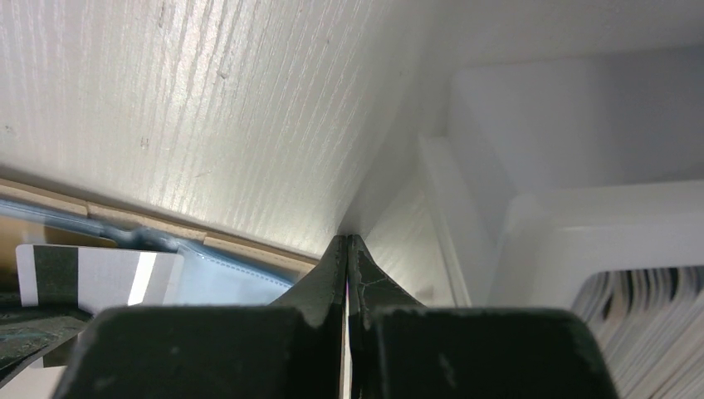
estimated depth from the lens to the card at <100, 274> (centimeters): 14.5
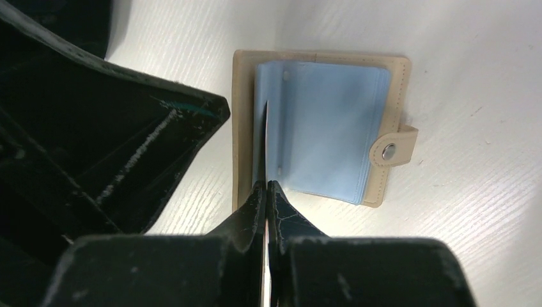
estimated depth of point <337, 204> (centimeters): 21.4
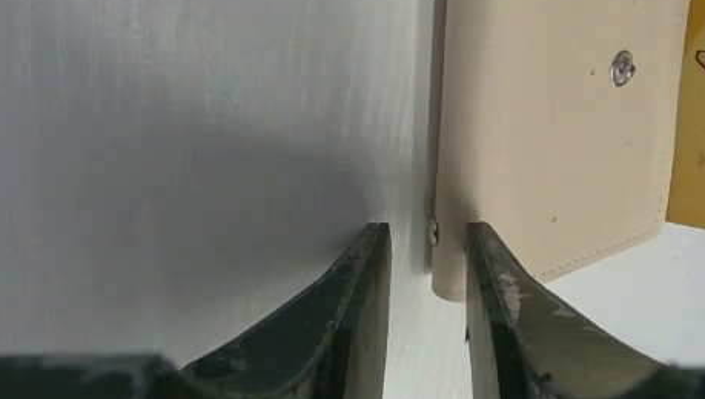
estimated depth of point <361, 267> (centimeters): 11.2
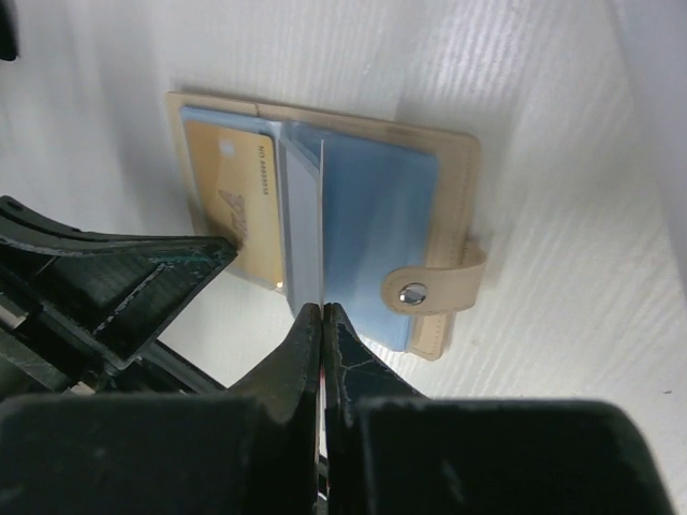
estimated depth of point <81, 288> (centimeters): 22.4
